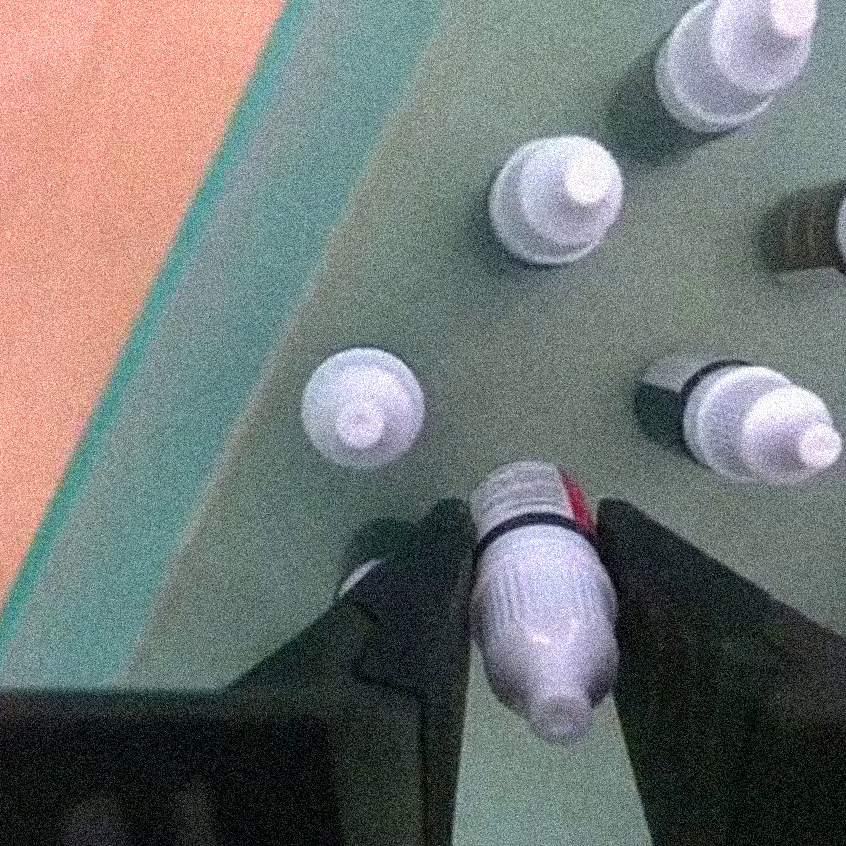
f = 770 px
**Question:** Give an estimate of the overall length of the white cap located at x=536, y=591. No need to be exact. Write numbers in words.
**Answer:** One inch.

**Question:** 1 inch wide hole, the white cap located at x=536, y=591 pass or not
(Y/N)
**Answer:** Y.

